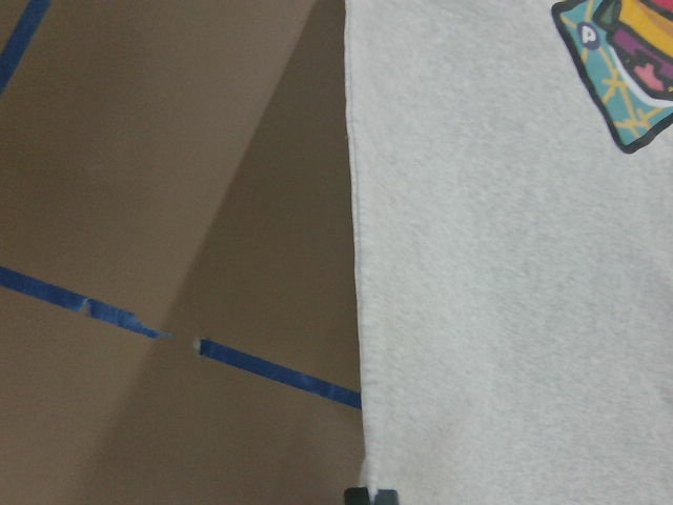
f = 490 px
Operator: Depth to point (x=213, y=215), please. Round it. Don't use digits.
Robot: thirty-one centimetres
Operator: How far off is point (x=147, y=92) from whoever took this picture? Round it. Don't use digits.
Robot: thirty centimetres
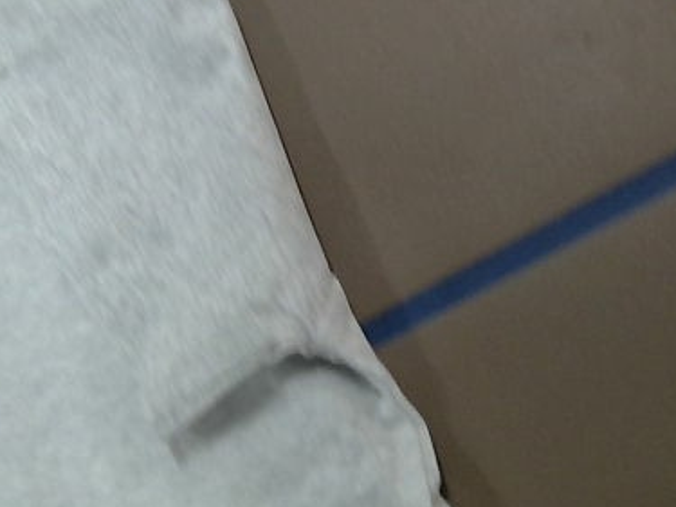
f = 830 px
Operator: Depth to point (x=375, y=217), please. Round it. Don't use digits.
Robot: twenty-eight centimetres
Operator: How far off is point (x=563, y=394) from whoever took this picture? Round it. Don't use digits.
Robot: twenty-five centimetres
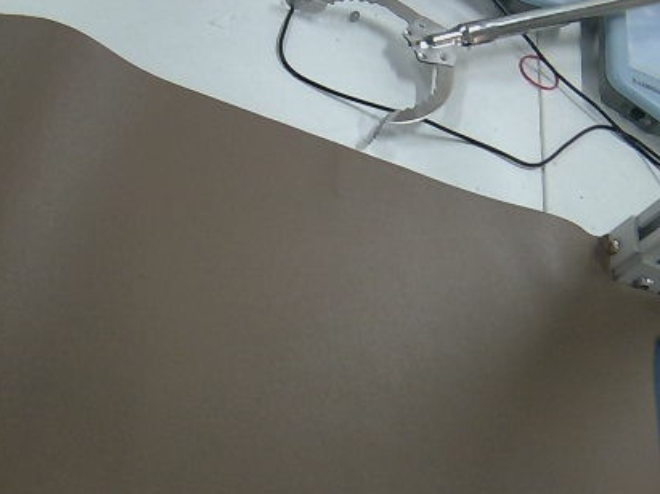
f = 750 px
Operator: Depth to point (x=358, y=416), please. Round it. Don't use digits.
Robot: thirty-three centimetres
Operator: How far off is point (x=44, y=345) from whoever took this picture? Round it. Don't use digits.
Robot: twenty-nine centimetres
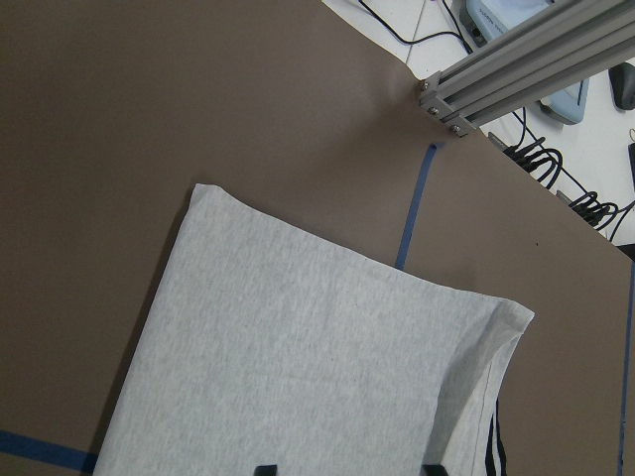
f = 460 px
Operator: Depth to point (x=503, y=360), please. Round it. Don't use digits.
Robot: forty-six centimetres
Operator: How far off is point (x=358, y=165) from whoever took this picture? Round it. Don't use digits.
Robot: forty-one centimetres
